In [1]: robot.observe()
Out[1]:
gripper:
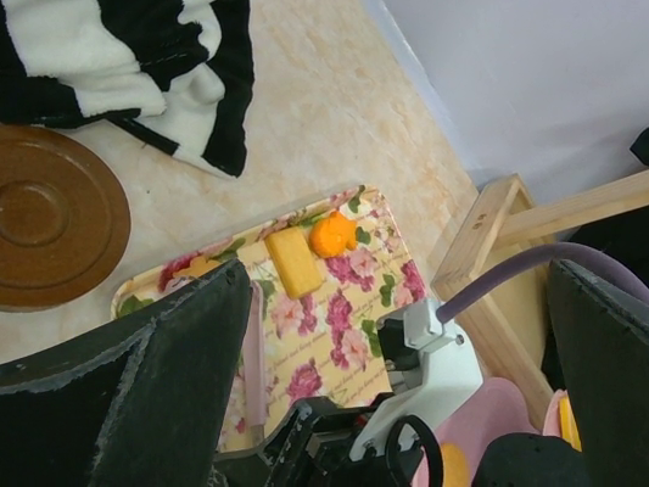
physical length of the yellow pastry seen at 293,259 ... 2.2in
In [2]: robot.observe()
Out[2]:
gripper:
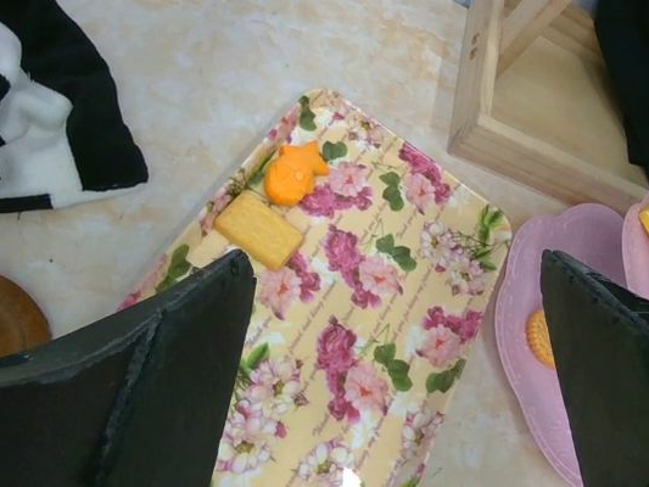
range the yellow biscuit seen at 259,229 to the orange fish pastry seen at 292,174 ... 1.9in
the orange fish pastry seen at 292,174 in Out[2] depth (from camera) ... 15.2in
